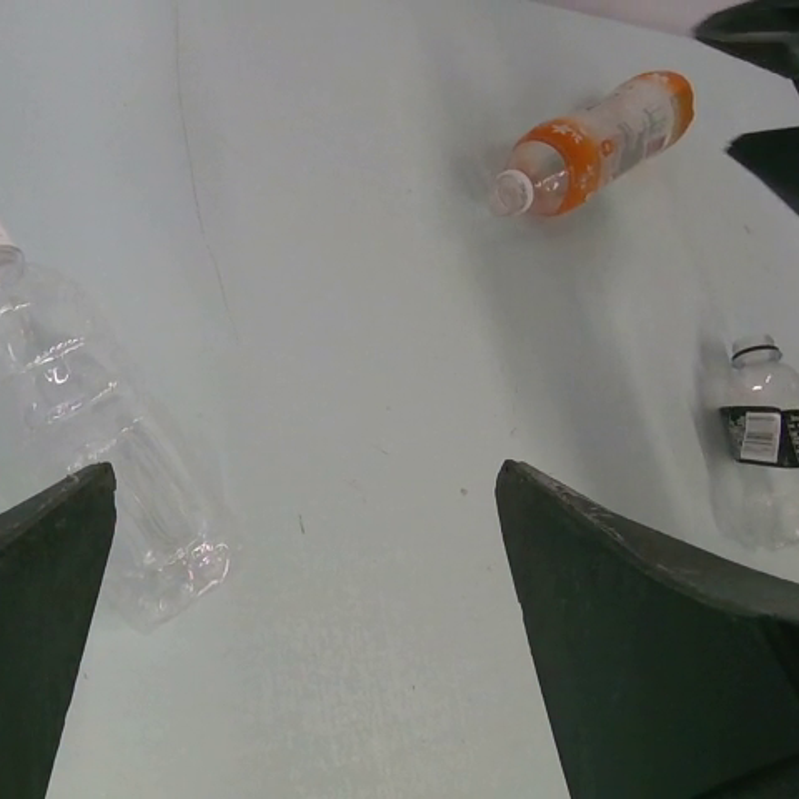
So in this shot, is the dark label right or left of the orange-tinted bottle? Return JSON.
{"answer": "right"}
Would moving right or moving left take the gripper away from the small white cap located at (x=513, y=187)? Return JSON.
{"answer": "left"}
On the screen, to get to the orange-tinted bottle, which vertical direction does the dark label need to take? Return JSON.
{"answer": "up"}
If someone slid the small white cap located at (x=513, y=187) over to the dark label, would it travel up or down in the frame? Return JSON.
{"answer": "down"}
